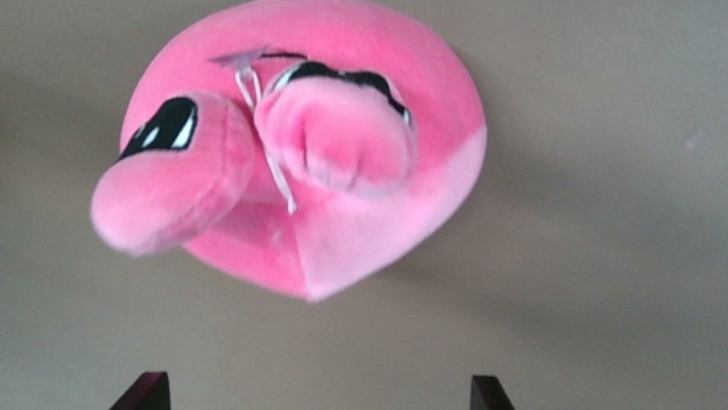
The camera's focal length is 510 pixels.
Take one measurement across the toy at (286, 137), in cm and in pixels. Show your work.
Actual size: about 16.3 cm
Endpoints: (132, 97), (472, 186)
Size in pixels = sqrt((472 - 132)^2 + (186 - 97)^2) = 351 px
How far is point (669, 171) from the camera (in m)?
0.320
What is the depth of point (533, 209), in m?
0.339
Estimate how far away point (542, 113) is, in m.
0.317
